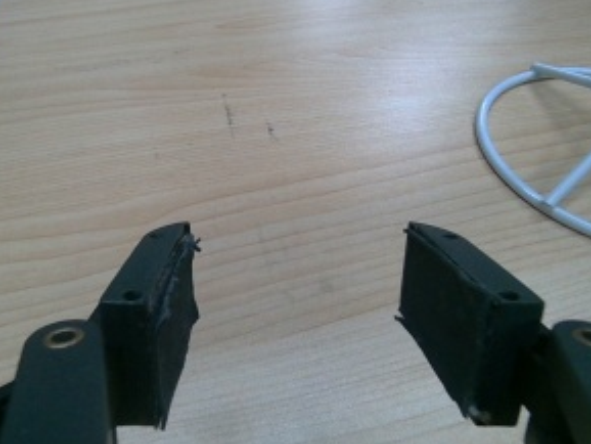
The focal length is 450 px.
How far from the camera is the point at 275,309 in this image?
17.6 centimetres

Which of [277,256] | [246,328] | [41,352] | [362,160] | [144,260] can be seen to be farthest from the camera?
[362,160]

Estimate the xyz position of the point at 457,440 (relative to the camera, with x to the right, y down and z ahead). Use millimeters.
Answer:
(53, 73, 151)

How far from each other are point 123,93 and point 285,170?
11.7 cm

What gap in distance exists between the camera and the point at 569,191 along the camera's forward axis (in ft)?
0.695

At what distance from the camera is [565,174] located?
23.3 cm

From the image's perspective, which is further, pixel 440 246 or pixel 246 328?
pixel 246 328

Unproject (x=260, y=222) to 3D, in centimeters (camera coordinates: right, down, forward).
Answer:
(-1.7, 0.0, 20.4)

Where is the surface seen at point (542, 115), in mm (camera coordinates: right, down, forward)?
(137, -59, 263)

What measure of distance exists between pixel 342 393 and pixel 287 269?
0.182 ft

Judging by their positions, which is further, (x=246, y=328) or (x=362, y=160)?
(x=362, y=160)

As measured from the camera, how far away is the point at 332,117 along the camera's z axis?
0.832 feet

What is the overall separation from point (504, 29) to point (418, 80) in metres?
0.092

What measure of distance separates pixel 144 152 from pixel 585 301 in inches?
8.33

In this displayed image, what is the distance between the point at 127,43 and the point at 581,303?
0.296 m

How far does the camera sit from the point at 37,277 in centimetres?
17.9

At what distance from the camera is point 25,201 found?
0.204 m

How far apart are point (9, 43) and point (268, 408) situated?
0.986 feet

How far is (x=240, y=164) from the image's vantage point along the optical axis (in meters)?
0.227

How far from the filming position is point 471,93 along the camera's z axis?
10.76 inches

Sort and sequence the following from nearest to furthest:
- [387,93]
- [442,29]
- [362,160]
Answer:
[362,160], [387,93], [442,29]

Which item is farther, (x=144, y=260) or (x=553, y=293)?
(x=553, y=293)

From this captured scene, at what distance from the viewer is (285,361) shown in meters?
0.164
